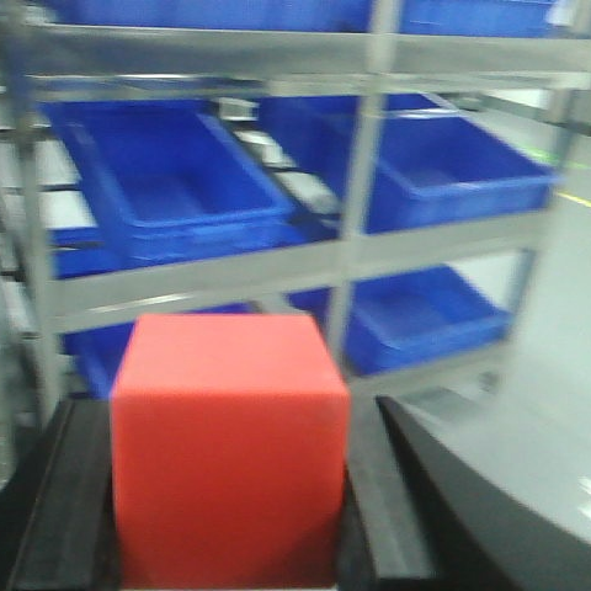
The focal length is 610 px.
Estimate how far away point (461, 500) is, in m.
0.08
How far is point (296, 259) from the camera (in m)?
1.20
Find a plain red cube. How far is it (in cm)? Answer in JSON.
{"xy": [230, 443], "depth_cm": 8.7}
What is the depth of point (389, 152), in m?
1.63
